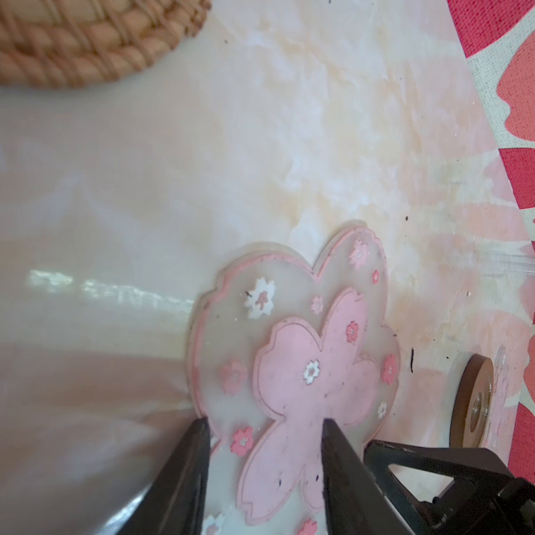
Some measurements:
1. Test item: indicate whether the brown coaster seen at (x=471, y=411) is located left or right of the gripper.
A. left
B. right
B
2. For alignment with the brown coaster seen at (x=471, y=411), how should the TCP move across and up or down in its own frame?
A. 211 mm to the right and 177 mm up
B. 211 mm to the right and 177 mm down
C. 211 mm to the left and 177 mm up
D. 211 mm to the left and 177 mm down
B
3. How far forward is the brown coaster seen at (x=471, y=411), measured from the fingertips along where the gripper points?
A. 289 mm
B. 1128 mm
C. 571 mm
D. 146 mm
D
